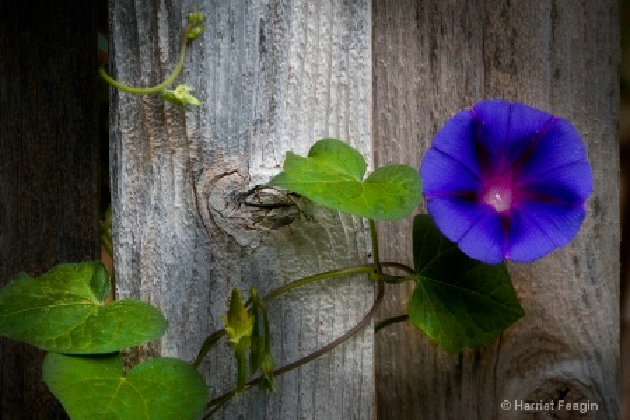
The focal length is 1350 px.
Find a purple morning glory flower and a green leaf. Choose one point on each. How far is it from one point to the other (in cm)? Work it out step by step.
Purple morning glory flower: pixel (507, 181), depth ≈ 60.2 cm
Green leaf: pixel (349, 184), depth ≈ 56.5 cm
Offset across the image ≈ 7.2 cm
Depth offset = 60.2 − 56.5 = 3.7 cm
Distance = √(offset across the image² + depth offset²) = √(7.2² + 3.7²) = 8.1 cm
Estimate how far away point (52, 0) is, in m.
0.656
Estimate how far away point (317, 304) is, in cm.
60.0
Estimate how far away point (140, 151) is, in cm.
59.0
